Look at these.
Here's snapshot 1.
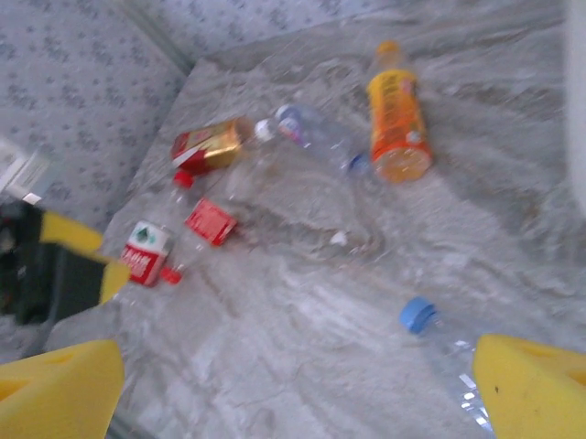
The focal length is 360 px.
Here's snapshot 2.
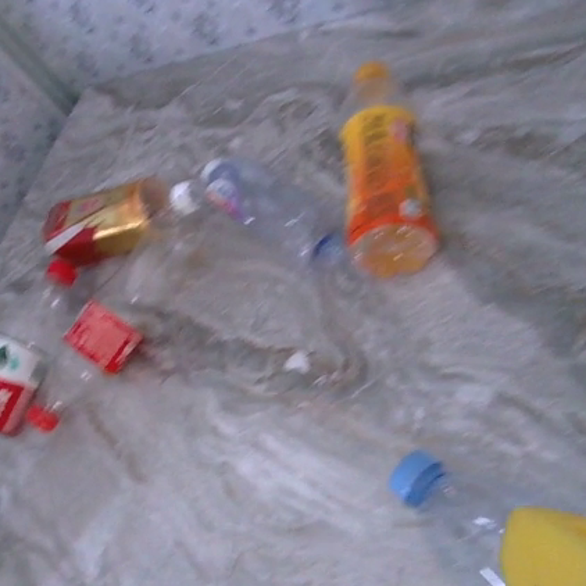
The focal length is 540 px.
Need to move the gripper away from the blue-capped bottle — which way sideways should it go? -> left
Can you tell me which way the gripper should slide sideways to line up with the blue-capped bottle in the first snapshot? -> right
